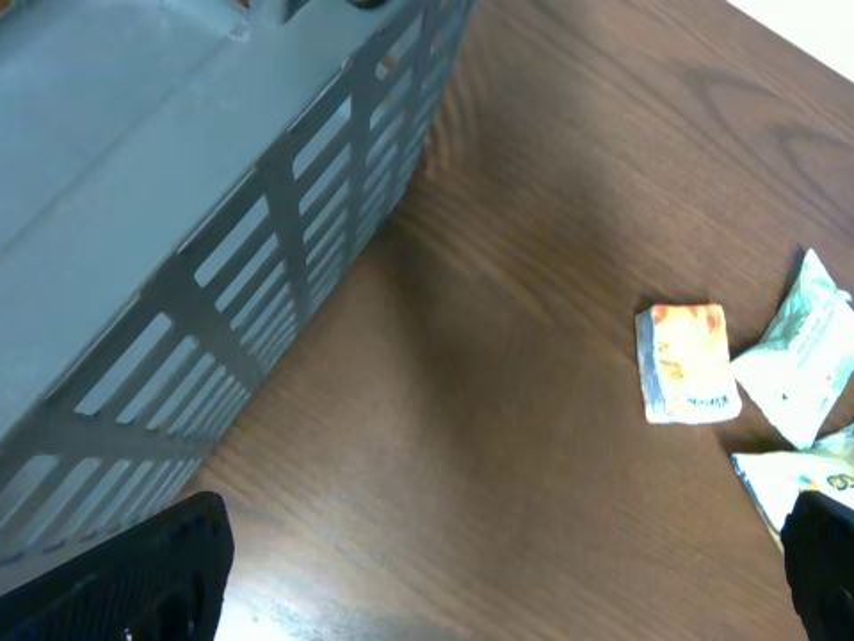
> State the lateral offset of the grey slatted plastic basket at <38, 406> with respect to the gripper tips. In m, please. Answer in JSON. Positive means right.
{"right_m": -0.064}
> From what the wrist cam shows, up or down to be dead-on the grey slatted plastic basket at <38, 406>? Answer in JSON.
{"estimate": "up"}
